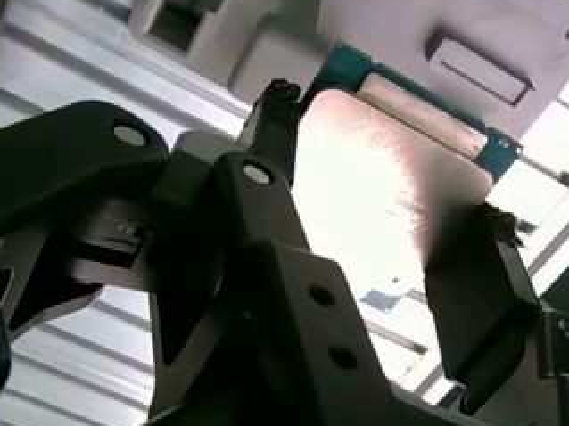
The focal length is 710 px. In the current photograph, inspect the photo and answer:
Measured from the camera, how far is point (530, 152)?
0.41 meters

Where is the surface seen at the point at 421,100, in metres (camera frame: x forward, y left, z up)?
(0.137, -0.027, 0.022)

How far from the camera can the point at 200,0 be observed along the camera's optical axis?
13.96 inches

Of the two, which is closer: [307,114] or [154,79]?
[307,114]

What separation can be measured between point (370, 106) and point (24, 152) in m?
0.07

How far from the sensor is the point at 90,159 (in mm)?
98

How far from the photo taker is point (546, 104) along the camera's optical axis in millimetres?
380

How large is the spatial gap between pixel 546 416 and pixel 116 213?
0.216 feet

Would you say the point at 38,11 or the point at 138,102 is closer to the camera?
the point at 38,11

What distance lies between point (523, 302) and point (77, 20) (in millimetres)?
327

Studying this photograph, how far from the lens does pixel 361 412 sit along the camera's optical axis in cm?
7.1

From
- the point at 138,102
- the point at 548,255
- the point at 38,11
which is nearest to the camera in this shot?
the point at 38,11

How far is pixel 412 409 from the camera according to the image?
82mm

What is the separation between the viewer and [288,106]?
0.455ft

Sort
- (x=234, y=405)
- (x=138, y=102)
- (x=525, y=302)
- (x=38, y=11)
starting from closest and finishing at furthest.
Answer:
(x=234, y=405), (x=525, y=302), (x=38, y=11), (x=138, y=102)

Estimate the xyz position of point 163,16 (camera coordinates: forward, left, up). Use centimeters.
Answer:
(35.4, 5.9, 9.6)

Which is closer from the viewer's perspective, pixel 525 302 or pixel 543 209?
pixel 525 302

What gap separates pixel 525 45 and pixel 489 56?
0.02 m

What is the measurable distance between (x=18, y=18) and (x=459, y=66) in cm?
23.6

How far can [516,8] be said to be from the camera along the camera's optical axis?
1.159ft

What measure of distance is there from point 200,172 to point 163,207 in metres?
0.01

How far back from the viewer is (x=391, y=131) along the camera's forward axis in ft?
0.45

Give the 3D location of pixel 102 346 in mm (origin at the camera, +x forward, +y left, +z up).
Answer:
(516, 130, -97)
